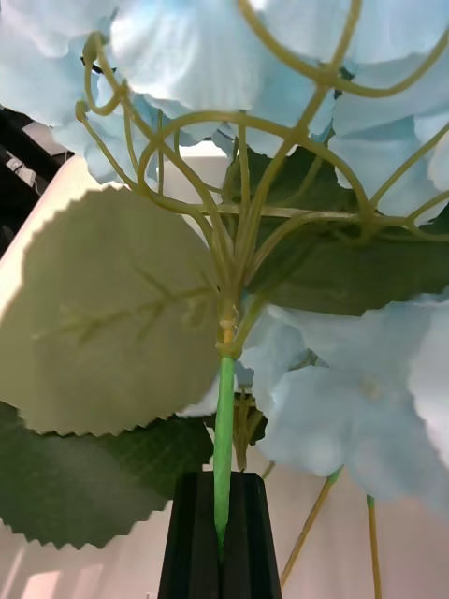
Q1. Point (151,553) — depth in mm? Reply in plain English.
A1. Point (151,553) is at a depth of 208 millimeters.

Q2. What depth does the camera see point (332,518) at in mm? Reply in plain English.
A2. The z-distance from the camera to point (332,518) is 206 millimeters.

Q3. Between point (64,177) and point (407,582), what's closest to the camera? Reply in plain English.
A3. From the camera's viewpoint, the closer of point (64,177) and point (407,582) is point (407,582).

Q4. How far is point (402,577) from where the picture was taken in mm? Reply in plain English.
A4. The distance between the lens and point (402,577) is 189 millimeters.

